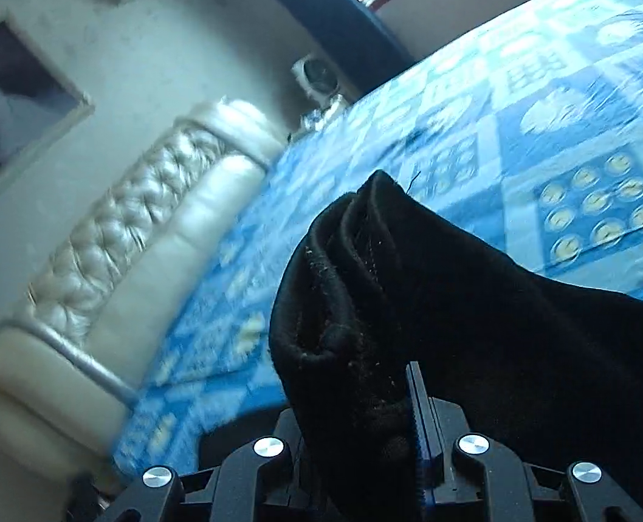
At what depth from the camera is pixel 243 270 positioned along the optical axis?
106.9 centimetres

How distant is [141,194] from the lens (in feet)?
4.82

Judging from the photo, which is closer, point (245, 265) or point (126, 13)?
point (245, 265)

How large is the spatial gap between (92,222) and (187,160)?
55.8 centimetres

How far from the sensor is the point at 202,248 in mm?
1471

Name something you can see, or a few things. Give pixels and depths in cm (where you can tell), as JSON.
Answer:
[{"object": "padded cream headboard", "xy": [137, 263], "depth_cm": 130.8}, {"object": "pants", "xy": [489, 312]}]

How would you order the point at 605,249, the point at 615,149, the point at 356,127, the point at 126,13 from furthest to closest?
1. the point at 126,13
2. the point at 356,127
3. the point at 615,149
4. the point at 605,249

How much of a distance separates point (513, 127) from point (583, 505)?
60.0 cm

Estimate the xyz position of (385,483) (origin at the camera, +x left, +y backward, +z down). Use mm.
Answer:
(-16, -89, 62)

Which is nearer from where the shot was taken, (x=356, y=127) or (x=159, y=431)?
(x=159, y=431)

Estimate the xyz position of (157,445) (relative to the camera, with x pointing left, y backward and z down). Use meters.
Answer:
(0.403, -0.740, 0.420)

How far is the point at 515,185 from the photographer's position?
42.1cm

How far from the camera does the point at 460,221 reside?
46.3 centimetres

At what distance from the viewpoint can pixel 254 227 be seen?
1.32 m

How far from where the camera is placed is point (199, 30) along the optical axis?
7.588ft

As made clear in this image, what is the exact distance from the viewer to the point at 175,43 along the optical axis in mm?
2130

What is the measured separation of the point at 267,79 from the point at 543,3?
6.966 feet

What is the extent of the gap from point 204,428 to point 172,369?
1.383 feet
